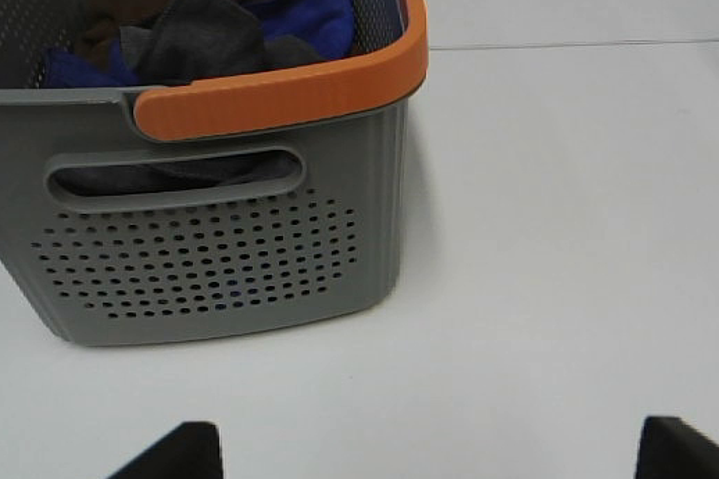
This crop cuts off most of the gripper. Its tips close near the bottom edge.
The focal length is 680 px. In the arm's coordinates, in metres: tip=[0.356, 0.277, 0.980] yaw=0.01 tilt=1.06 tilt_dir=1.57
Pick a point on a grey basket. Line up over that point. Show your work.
Grey basket: pixel (203, 263)
Going straight down, the gripper lands: below the picture
Gap right in the picture ≈ -0.118 m
Gap up in the picture ≈ 0.205 m
Picture right, in the arm's axes = (cos(yaw), sin(yaw)) = (cos(0.01), sin(0.01)) = (1.000, 0.010)
Picture up, in the arm's axes = (-sin(yaw), cos(yaw)) = (-0.010, 1.000)
Move = gap right × picture right + gap up × picture up = -0.118 × (1.000, 0.010) + 0.205 × (-0.010, 1.000) = (-0.120, 0.204) m
Goal = tip + move = (0.356, 0.277) + (-0.120, 0.204) = (0.236, 0.481) m
Length of the move = √((-0.120)² + 0.204²) = 0.237 m
Lined up before the move (within 0.02 m)? 0.237 ≥ 0.02, so no
